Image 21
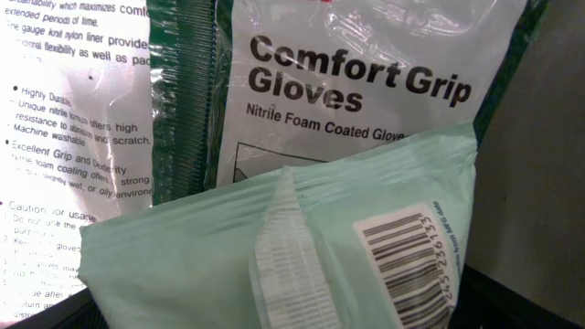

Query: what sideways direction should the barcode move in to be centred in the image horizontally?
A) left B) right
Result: A)
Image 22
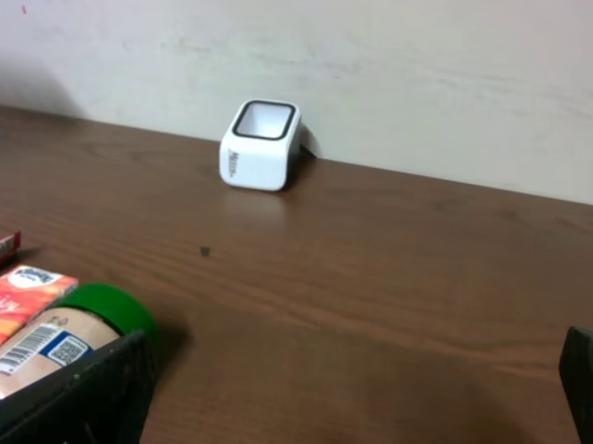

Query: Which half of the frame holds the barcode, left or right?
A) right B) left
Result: B)
